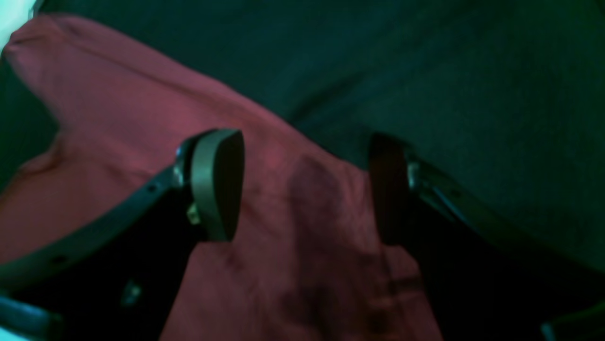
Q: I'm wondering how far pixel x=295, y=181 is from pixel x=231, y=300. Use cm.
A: Approx. 9.1 cm
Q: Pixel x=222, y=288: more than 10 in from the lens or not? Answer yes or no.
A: No
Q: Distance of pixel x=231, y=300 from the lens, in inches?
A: Approx. 6.8 in
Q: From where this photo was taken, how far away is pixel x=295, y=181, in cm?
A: Approx. 16.7 cm
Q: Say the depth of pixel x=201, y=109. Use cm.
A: Approx. 18.5 cm
